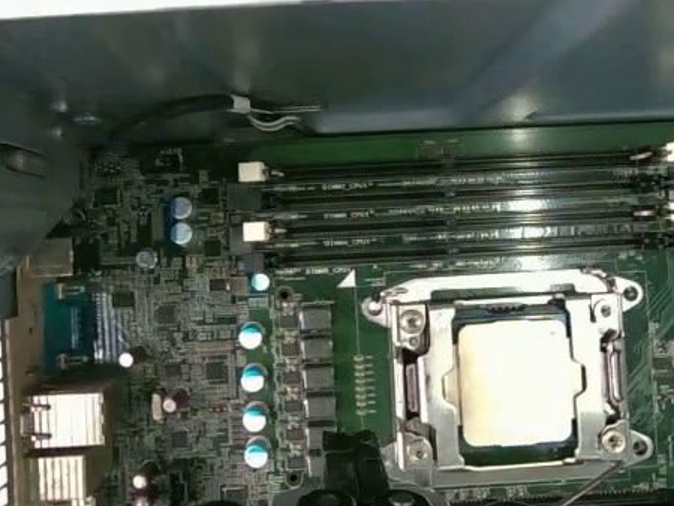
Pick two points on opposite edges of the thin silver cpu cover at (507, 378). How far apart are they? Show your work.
True span ≈ 8.2 cm
Endpoints: (392, 388), (623, 368)
Apparent span = sqrt((623 - 392)^2 + (388 - 368)^2) = 232 px
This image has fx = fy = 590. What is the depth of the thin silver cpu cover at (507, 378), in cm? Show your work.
Depth = focal length * true span / apparent span = 590 * 8.2 / 232 = 20.9 cm
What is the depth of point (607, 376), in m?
0.209
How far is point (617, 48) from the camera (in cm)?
13.2
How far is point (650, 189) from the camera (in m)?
0.210
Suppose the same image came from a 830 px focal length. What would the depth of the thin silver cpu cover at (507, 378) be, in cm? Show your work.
Depth = focal length * true span / apparent span = 830 * 8.2 / 232 = 29.3 cm
